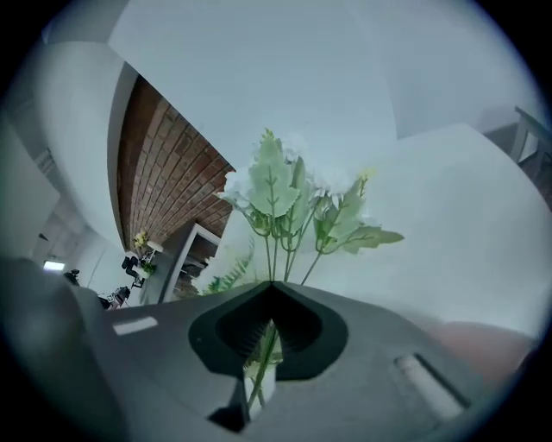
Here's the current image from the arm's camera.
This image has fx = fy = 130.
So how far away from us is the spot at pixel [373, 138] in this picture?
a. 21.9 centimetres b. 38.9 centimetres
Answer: a. 21.9 centimetres
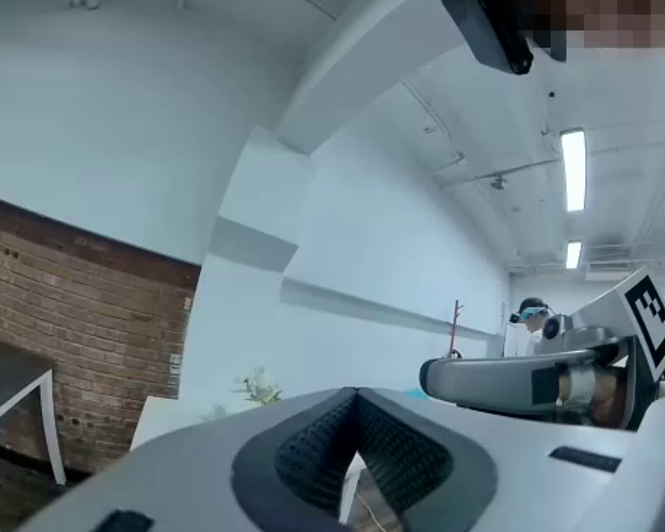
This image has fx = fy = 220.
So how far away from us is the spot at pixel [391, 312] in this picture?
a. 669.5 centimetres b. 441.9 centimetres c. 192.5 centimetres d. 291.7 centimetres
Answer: c. 192.5 centimetres
